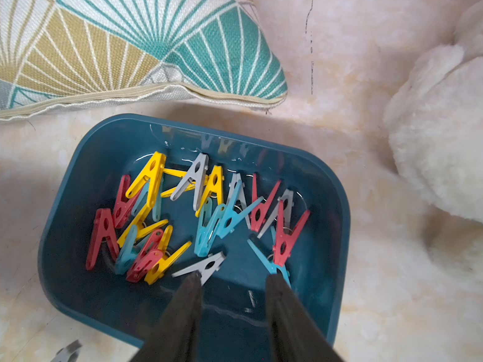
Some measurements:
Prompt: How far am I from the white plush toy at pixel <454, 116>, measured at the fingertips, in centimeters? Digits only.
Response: 17.5

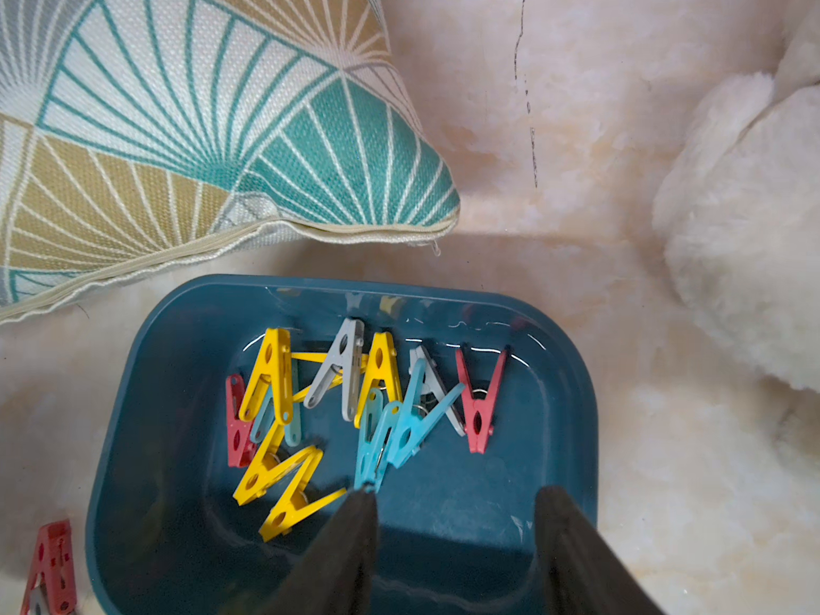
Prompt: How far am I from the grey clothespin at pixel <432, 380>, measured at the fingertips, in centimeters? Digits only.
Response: 12.2

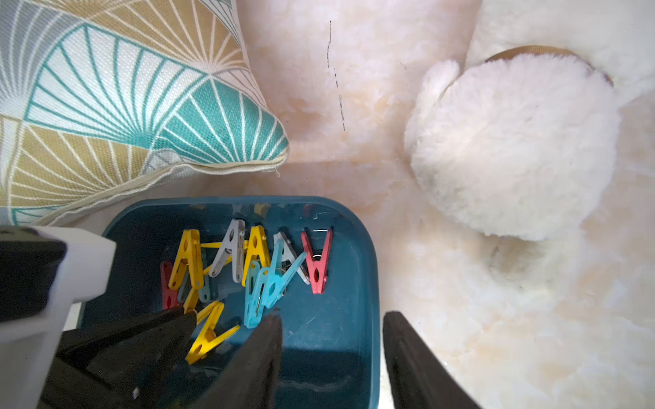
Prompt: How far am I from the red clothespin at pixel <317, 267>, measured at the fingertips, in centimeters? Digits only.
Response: 12.4

